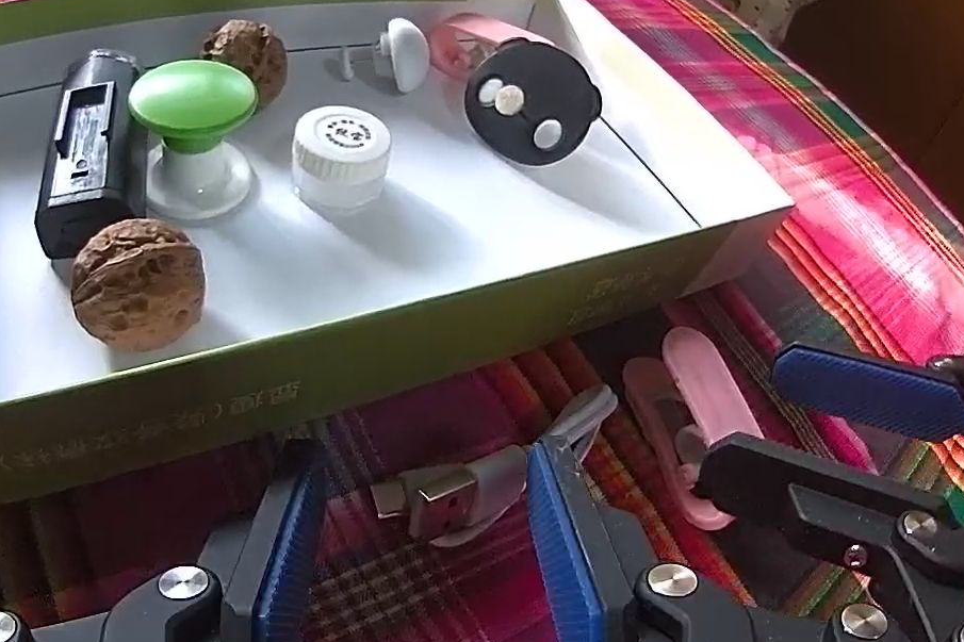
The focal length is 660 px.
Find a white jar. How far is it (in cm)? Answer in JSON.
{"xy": [340, 157], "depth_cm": 16.6}
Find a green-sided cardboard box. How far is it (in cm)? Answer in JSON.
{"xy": [255, 407], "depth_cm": 12.0}
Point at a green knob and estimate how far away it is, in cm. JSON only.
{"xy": [193, 109], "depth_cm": 14.7}
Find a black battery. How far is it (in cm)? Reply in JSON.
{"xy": [84, 151], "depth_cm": 14.5}
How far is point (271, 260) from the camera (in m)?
0.16
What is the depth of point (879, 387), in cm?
13.6
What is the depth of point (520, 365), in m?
0.16
